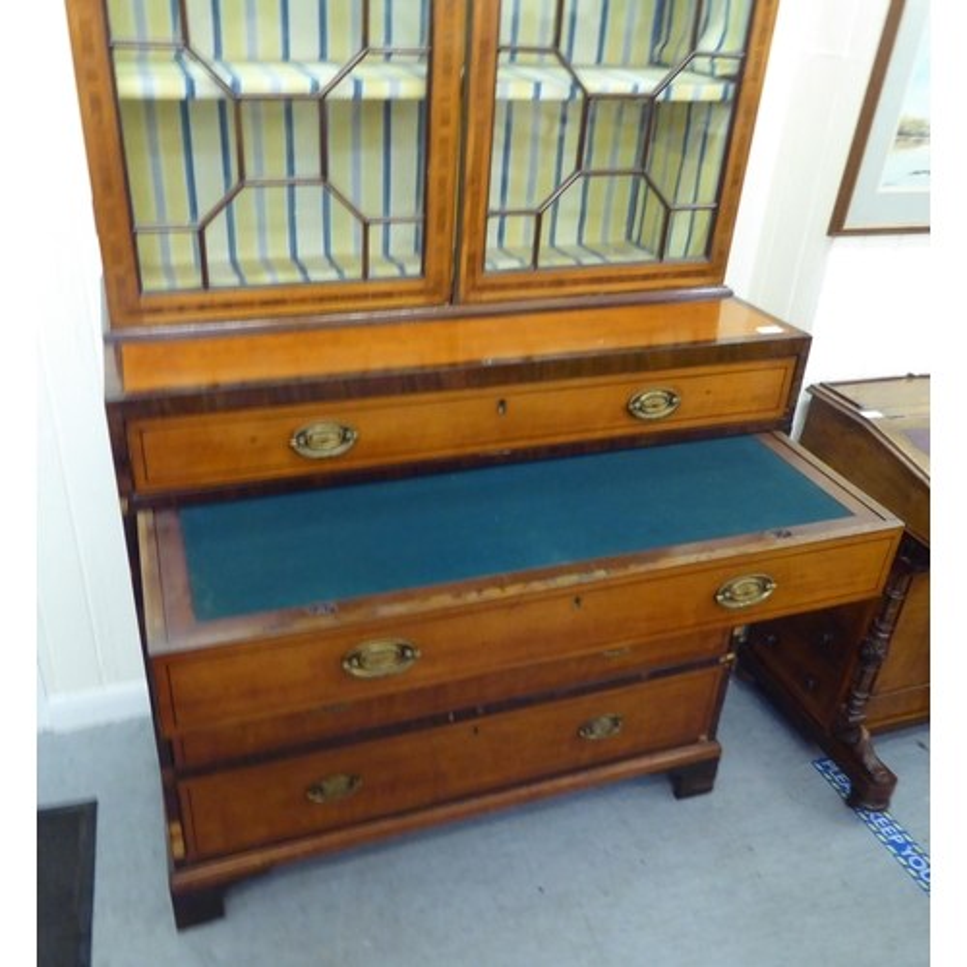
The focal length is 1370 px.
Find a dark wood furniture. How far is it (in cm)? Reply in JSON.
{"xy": [900, 619], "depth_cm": 230.8}
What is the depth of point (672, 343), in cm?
199.8
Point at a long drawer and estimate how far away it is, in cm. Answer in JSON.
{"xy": [505, 598], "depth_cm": 172.2}
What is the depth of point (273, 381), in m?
1.80
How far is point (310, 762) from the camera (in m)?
1.97
